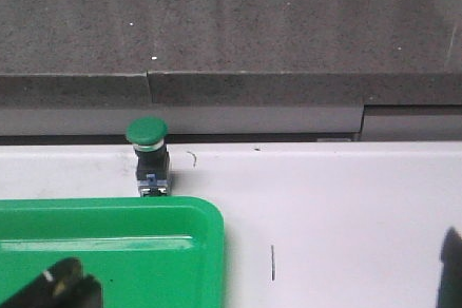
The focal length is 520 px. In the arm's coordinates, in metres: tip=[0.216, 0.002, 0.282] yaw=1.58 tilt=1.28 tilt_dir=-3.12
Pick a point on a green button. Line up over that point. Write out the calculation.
Green button: pixel (147, 156)
Spot straight below the gripper: below the image
Gap right in the image ≈ -0.115 m
Gap up in the image ≈ 0.308 m
Image right, in the arm's axes = (cos(yaw), sin(yaw)) = (cos(1.58), sin(1.58)) = (-0.009, 1.000)
Image up, in the arm's axes = (-sin(yaw), cos(yaw)) = (-1.000, -0.009)
Move = gap right * image right + gap up * image up = -0.115 * (-0.009, 1.000) + 0.308 * (-1.000, -0.009) = (-0.307, -0.118) m
Goal = tip + move = (0.216, 0.002) + (-0.307, -0.118) = (-0.091, -0.116) m
Length of the move = sqrt((-0.307)^2 + (-0.118)^2) = 0.329 m
Lined up before moving (within 0.02 m)? 0.329 >= 0.02, so no
